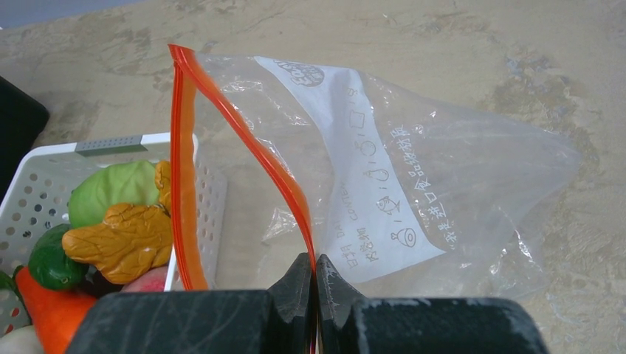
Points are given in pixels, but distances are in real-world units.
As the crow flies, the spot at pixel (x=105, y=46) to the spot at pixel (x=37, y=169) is 29cm.
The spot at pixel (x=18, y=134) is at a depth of 45cm.
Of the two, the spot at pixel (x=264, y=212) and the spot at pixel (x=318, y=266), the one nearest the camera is the spot at pixel (x=318, y=266).
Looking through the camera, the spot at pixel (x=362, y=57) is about 41cm away.
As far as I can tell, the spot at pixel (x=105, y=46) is 53cm from the camera.
